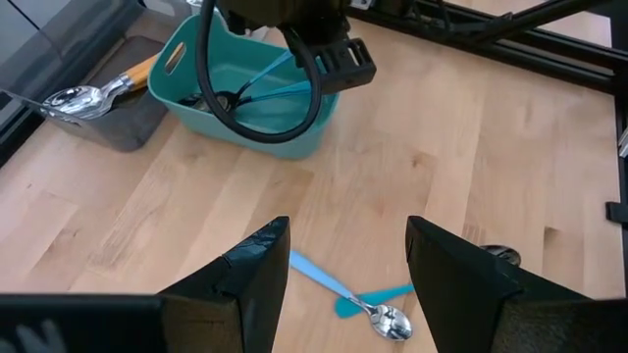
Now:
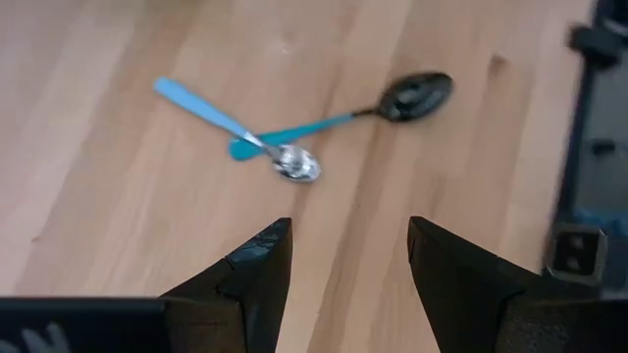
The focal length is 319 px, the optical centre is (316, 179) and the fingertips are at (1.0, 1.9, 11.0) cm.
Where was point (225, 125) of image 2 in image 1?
[331, 286]
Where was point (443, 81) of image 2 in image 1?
[511, 255]
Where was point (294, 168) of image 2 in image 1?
[389, 327]
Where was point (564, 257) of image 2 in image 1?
out of view
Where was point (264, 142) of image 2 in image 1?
[362, 302]
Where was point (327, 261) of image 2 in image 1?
out of view
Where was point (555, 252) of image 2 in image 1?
out of view
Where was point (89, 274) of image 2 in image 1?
out of view
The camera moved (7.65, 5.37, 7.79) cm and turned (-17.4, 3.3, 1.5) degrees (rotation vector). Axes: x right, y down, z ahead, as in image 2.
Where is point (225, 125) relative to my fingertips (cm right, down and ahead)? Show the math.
Same point in image 1: (331, 286)
Lens distortion: small
Without the rotation = (331, 286) rotated by (17.4, -3.3, -1.5) degrees = (314, 185)
Disparity in x = 314 - 225 = 89 px
Pixels from centre = 314 - 316 = -2 px
Depth = (focal length * move right - pixels from centre * move ahead) / disparity = (319 * 7.65 - (-2) * 7.79) / 89 = (2440.35 - (-15.58)) / 89 = 2455.93 / 89 = 27.6 cm
Right of the camera = (x - centre x) * depth / focal length = (225 - 316) * 27.6 / 319 = -7.9 cm
Down from the camera = (y - centre y) * depth / focal length = (125 - 179) * 27.6 / 319 = -4.7 cm
From the fingertips = (right, down, depth) - fingertips = (-7.9, -4.7, 27.6) - (1.0, 1.9, 11.0) = (-8.9, -6.6, 16.6) cm
If I closed now, would that point be between the fingertips? no
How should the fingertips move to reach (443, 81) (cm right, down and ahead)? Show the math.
Same point in image 1: (511, 255)
Lens distortion: small
Without the rotation = (511, 255) rotated by (17.4, -3.3, -1.5) degrees = (483, 151)
Disparity in y = 151 - 81 = 70 px
Pixels from centre = 151 - 179 = -28 px
Depth = (focal length * move down - pixels from centre * move ahead) / disparity = (319 * 5.37 - (-28) * 7.79) / 70 = (1713.03 - (-218.12)) / 70 = 1931.15 / 70 = 27.6 cm
Right of the camera = (x - centre x) * depth / focal length = (443 - 316) * 27.6 / 319 = 11.0 cm
Down from the camera = (y - centre y) * depth / focal length = (81 - 179) * 27.6 / 319 = -8.5 cm
From the fingertips = (right, down, depth) - fingertips = (11.0, -8.5, 27.6) - (1.0, 1.9, 11.0) = (10.0, -10.4, 16.6) cm
If I closed now, would that point be between the fingertips? no
